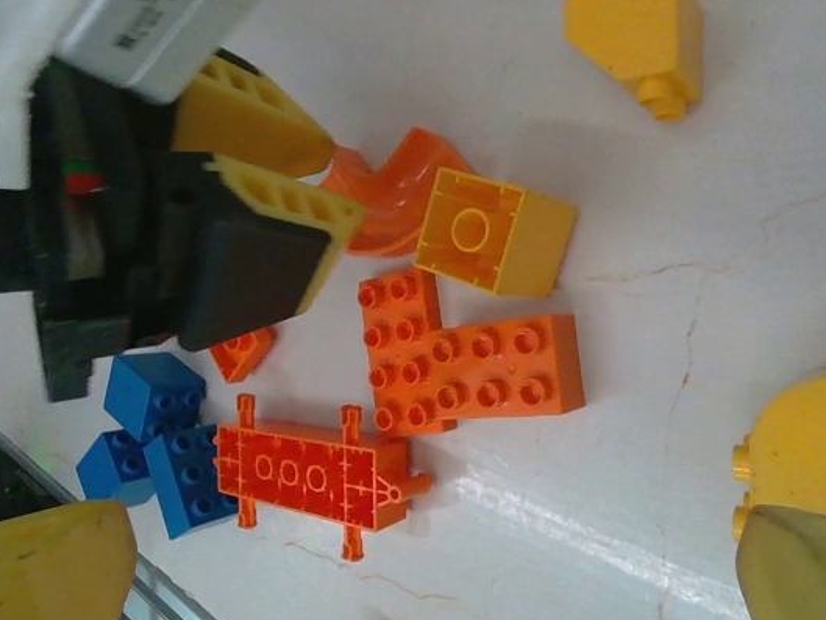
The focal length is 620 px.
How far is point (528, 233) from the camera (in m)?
0.180
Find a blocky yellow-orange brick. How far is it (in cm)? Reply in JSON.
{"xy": [495, 236], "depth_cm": 18.1}
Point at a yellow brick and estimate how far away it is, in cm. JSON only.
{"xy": [637, 24], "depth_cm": 16.4}
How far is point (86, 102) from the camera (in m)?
0.143
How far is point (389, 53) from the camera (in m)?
0.254
